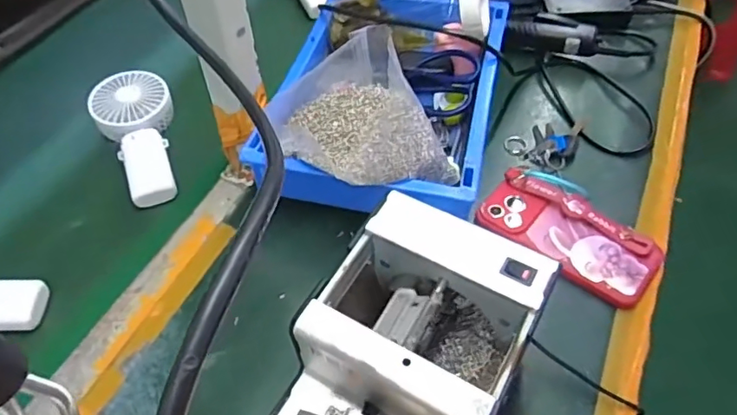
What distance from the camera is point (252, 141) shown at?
51.2cm

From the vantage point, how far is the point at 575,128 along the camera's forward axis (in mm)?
629

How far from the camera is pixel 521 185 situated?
0.564 m

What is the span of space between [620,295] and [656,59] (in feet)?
1.203

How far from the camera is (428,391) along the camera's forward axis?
0.309 metres

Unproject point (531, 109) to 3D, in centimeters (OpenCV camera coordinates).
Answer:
(19.1, -11.4, 65.2)

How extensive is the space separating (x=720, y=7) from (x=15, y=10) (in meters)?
1.913

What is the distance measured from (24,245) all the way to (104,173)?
104 mm

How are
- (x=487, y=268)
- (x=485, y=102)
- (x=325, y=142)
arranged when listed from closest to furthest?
(x=487, y=268)
(x=325, y=142)
(x=485, y=102)

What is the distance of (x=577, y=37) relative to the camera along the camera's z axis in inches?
26.38

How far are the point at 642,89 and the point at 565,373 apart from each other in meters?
0.393

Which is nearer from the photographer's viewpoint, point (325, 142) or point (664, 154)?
point (325, 142)

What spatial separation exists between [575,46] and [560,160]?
16.9cm

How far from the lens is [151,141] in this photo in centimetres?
60.7

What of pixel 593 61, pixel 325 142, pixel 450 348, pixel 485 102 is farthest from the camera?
pixel 593 61

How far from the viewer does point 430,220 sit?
0.381m

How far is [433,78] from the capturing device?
59.6 cm

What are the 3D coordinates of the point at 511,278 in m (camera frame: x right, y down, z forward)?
(0.089, 0.044, 0.347)

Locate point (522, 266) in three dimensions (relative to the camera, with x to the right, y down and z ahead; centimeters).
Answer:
(9.6, 3.7, 34.8)

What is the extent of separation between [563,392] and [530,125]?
31.1cm

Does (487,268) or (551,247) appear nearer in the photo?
(487,268)

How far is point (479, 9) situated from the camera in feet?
1.920

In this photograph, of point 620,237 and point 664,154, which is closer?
point 620,237
